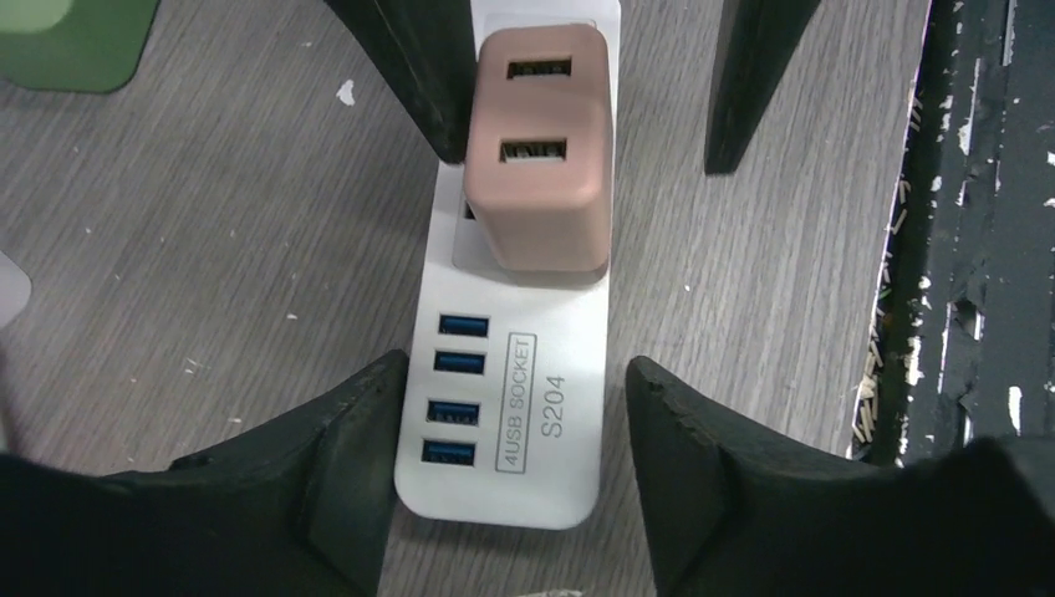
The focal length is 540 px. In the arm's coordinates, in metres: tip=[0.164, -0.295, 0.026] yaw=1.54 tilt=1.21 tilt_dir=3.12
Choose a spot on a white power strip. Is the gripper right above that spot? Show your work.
White power strip: at (499, 434)
Where the gripper would land: (518, 366)
Gap right in the picture: about -0.003 m
Gap up in the picture: about -0.020 m
Picture right, in the arm's axes = (cos(yaw), sin(yaw)) = (cos(1.54), sin(1.54)) = (0.031, 1.000)
Picture up, in the arm's axes = (-sin(yaw), cos(yaw)) = (-1.000, 0.031)
Move = gap right * picture right + gap up * picture up = -0.003 * (0.031, 1.000) + (-0.020) * (-1.000, 0.031) = (0.020, -0.004) m
New position = tip + move = (0.164, -0.295) + (0.020, -0.004) = (0.184, -0.299) m
Distance to move = sqrt(0.020^2 + (-0.004)^2) = 0.02040 m
Lined up (within 0.02 m)? 0.02040 >= 0.02, so no
